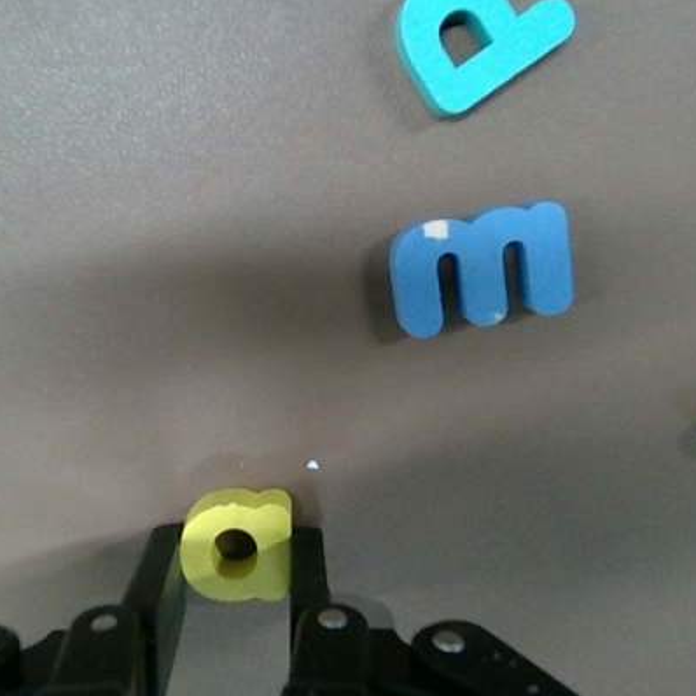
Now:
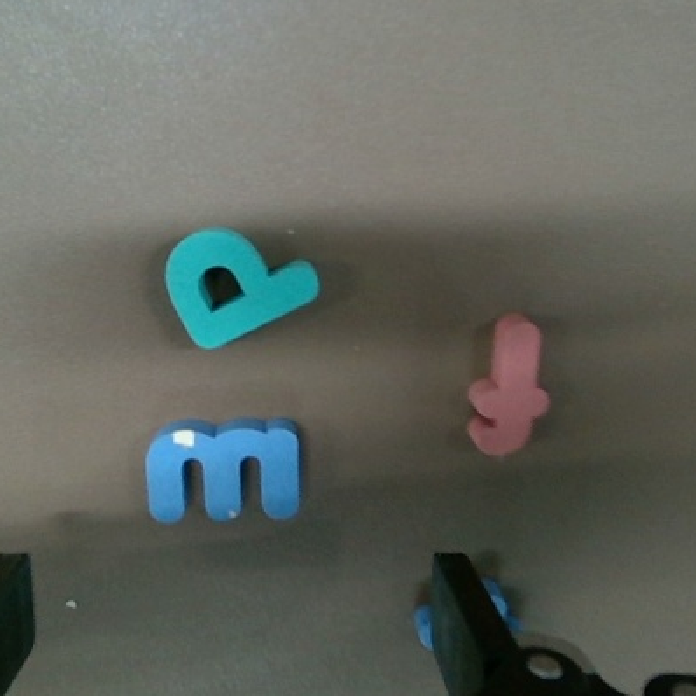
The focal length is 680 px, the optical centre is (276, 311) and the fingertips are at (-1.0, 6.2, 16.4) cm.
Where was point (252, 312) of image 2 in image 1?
[504, 60]
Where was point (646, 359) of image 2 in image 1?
out of view
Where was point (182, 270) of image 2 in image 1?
[419, 19]
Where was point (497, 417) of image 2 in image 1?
out of view
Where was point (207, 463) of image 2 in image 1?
[465, 256]
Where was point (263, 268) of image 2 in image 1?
[509, 8]
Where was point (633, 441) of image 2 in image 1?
out of view
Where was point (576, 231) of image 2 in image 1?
out of view
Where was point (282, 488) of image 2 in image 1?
[552, 275]
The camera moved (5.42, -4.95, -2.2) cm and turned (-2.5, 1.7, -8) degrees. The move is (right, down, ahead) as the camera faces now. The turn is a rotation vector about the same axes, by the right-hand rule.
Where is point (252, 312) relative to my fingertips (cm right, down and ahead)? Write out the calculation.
Same point in image 1: (504, 60)
Lens distortion: small
Without the rotation = (504, 60) rotated by (2.5, -1.7, 8) degrees = (520, 62)
Shift in x = 520 - 252 = 268 px
Pixels from centre = 520 - 276 = 244 px
Depth = (focal length * move right - pixels from centre * move ahead) / shift = (680 * 5.42 - 244 * (-2.2)) / 268 = (3685.6 - (-536.8)) / 268 = 4222.4 / 268 = 15.8 cm
Right of the camera = (x - centre x) * depth / focal length = (252 - 276) * 15.8 / 680 = -0.6 cm
Down from the camera = (y - centre y) * depth / focal length = (312 - 311) * 15.8 / 680 = 0.0 cm
From the fingertips = (right, down, depth) - fingertips = (-0.6, 0.0, 15.8) - (-1.0, 6.2, 16.4) = (0.4, -6.2, -0.6) cm
Between the fingers? no
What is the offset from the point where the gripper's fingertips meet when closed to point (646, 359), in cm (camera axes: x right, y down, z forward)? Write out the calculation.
Same point in image 1: out of view, so can't triangulate
Estimated depth ≈ 17.0 cm
Right of the camera = (x - centre x) * depth / focal length = (646 - 276) * 17.0 / 680 = 9.2 cm
Down from the camera = (y - centre y) * depth / focal length = (359 - 311) * 17.0 / 680 = 1.2 cm
From the fingertips = (right, down, depth) - fingertips = (9.2, 1.2, 17.0) - (-1.0, 6.2, 16.4) = (10.2, -5.0, 0.6) cm
Between the fingers? no
